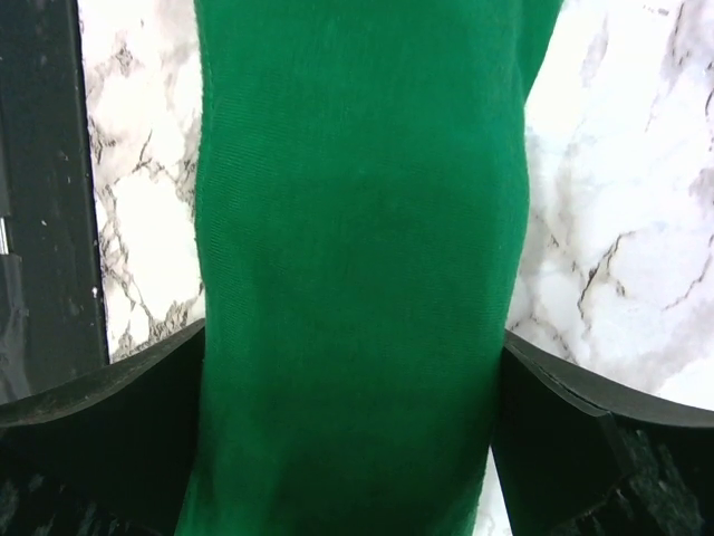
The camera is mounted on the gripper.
In the depth comparison of the point at [380, 390] and the point at [618, 89], the closer one is the point at [380, 390].
From where the picture was taken, the point at [509, 496] is about 0.11m away.
distance from the point at [39, 179] to the point at [505, 130] is roughly 0.19m
The point at [384, 30] lies at roughly 0.09m from the camera.
Between the point at [39, 179] and the point at [505, 130], the nearer to the camera turns out to be the point at [505, 130].
Relative to the camera, the point at [317, 270] sits at a depth of 0.09m.
